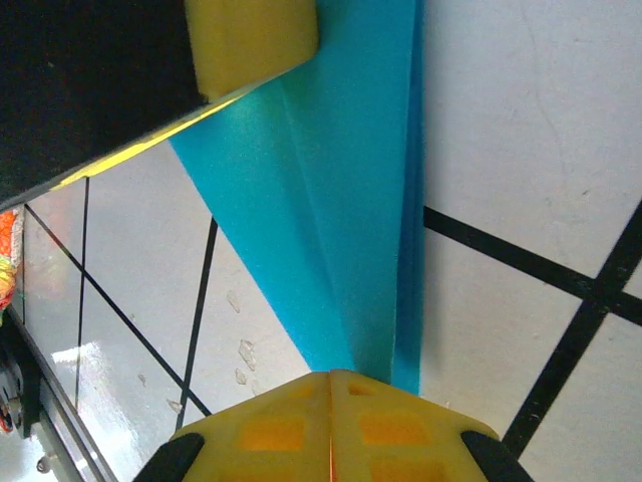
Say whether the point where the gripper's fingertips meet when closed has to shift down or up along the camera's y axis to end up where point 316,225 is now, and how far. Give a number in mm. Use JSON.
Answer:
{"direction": "up", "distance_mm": 39}

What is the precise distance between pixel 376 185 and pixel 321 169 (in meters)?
0.015

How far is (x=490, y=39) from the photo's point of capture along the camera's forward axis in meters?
0.070

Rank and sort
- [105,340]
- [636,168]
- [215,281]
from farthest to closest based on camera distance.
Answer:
[105,340]
[215,281]
[636,168]

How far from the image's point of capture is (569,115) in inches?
2.52

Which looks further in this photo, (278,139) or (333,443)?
(278,139)

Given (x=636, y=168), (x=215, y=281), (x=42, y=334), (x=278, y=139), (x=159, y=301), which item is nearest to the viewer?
(x=636, y=168)

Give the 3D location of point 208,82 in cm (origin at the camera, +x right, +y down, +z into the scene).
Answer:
(-1.9, -2.7, 6.6)

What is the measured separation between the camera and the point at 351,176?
0.089 metres

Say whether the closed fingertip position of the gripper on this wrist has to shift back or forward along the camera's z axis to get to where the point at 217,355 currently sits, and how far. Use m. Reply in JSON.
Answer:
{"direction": "forward", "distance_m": 0.044}

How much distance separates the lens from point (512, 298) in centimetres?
7.3

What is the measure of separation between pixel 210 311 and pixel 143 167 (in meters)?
0.064

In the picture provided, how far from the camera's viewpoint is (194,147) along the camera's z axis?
125 millimetres

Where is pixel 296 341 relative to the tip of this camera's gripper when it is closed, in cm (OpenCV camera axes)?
(-0.9, -0.8, 1.7)

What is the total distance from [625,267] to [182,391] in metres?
0.150

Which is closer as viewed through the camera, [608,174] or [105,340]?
[608,174]

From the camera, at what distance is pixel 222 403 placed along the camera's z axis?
0.139m

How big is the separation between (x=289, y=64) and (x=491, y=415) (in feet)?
0.266

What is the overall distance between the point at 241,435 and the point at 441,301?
46 mm

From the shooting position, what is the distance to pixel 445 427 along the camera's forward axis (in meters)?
0.064

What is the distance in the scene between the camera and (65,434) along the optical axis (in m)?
0.265

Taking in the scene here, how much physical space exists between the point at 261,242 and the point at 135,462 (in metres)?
0.155

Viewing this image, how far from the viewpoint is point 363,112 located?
0.279 ft

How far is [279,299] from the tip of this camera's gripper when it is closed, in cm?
3.0

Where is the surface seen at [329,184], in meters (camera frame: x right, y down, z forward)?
(0.002, -0.014, 0.094)

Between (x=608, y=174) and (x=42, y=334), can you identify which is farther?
(x=42, y=334)

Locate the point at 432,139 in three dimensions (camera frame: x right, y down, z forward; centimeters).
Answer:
(2.2, -2.1, 7.9)
